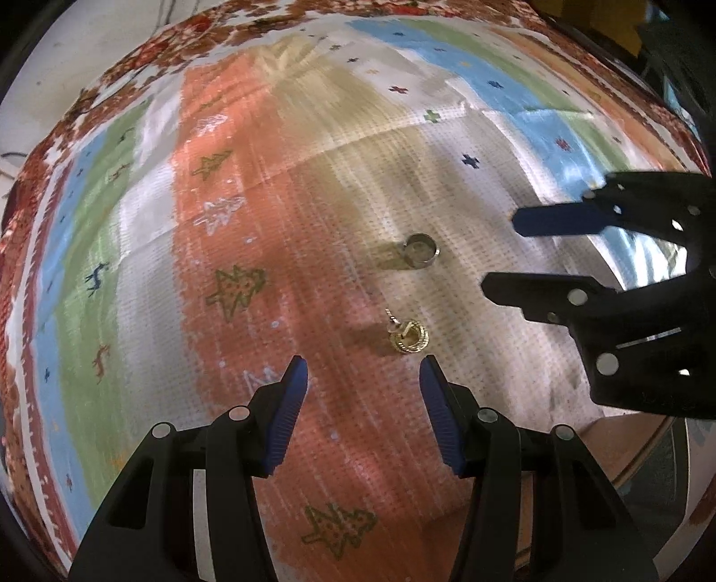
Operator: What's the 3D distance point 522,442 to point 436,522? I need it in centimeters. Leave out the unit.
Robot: 8.7
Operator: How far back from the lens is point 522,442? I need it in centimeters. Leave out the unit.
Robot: 6.6
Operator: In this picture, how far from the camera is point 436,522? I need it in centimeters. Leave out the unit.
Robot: 10.7
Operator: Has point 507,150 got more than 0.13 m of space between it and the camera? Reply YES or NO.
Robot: YES
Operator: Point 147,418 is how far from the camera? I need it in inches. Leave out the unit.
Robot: 4.8
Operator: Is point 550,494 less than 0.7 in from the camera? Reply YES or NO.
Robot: NO
